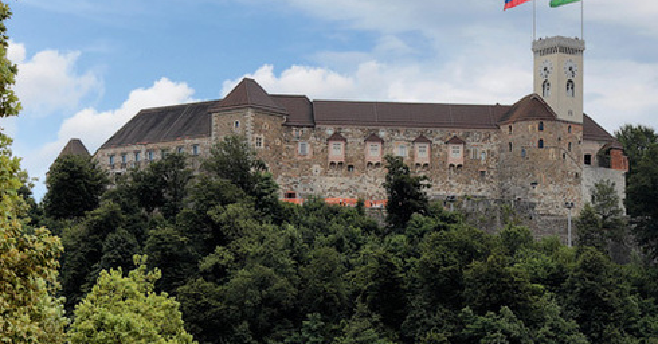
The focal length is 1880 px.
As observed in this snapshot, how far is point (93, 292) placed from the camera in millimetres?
71273

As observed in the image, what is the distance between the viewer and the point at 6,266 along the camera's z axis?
28.7 m

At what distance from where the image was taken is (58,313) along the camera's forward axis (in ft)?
147

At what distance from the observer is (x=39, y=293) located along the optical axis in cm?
2965
